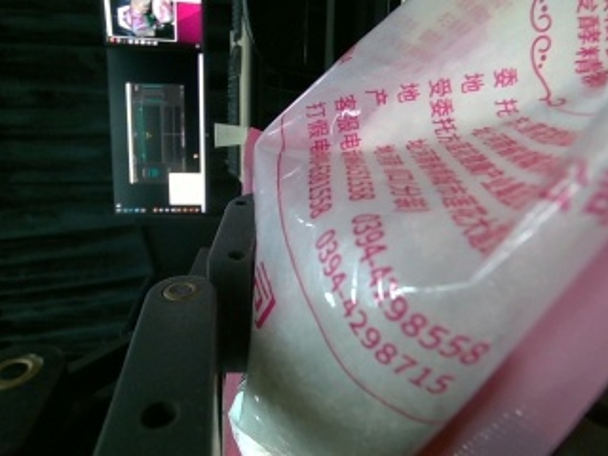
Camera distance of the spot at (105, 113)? Its depth is about 2449 mm.
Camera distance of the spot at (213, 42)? Its depth is about 2025 mm.
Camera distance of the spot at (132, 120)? Its depth is about 2037 mm.
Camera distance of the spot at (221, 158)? Its depth is about 2109 mm.
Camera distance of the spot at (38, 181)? Its depth is about 2493 mm.
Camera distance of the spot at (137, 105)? Its depth is about 2024 mm.
